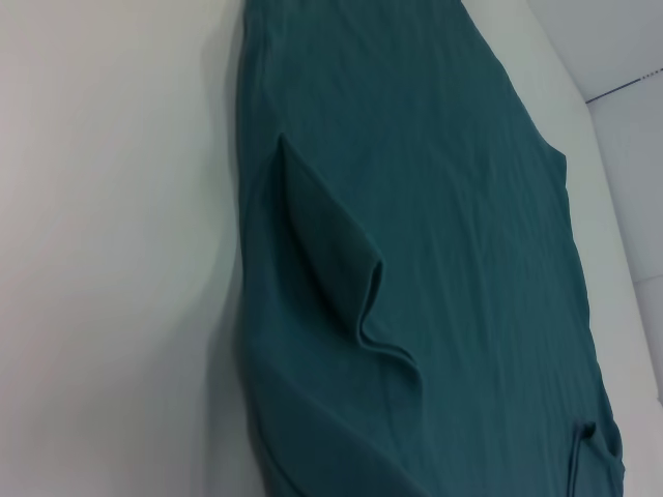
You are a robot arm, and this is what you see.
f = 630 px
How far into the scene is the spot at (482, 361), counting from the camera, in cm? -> Around 42.2 cm
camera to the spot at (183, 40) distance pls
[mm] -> Around 279 mm
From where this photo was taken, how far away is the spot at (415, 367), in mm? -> Around 302 mm
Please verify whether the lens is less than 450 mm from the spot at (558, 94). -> No
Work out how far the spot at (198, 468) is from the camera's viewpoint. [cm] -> Around 21.2 cm
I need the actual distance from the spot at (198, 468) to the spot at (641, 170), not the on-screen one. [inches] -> Around 41.9 in
